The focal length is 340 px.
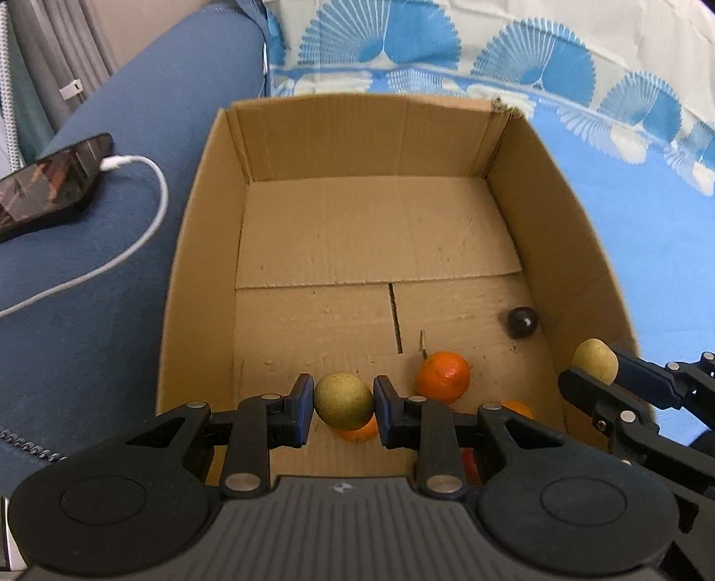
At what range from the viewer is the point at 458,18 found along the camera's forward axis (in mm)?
416

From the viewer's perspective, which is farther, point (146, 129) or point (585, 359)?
point (146, 129)

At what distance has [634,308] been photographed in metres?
0.318

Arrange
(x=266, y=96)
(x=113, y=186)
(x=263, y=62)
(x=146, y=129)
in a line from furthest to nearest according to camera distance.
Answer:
1. (x=266, y=96)
2. (x=263, y=62)
3. (x=146, y=129)
4. (x=113, y=186)

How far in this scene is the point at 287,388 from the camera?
250 mm

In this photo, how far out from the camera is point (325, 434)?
235 millimetres

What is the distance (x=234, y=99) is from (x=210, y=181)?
0.176 m

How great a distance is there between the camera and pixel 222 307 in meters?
0.249

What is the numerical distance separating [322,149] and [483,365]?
0.252 metres

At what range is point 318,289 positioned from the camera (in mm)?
294

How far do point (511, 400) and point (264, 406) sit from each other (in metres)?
0.226

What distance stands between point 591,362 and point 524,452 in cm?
10.5

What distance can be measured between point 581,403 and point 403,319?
16.9 cm

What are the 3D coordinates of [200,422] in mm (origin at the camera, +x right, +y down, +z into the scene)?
(-42, 36, 81)

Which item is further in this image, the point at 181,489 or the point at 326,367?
the point at 326,367

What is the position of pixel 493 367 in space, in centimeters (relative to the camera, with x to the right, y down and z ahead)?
(11.3, 6.3, 26.3)

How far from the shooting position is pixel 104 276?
0.171 meters

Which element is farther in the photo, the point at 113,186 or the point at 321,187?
the point at 321,187

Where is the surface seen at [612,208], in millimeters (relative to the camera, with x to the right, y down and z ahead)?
(378, -123, 393)

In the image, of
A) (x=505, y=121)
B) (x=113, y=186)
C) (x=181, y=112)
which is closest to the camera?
(x=113, y=186)

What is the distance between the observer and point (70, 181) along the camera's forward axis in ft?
0.531

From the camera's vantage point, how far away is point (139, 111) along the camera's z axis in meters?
0.233

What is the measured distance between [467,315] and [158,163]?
0.931 ft
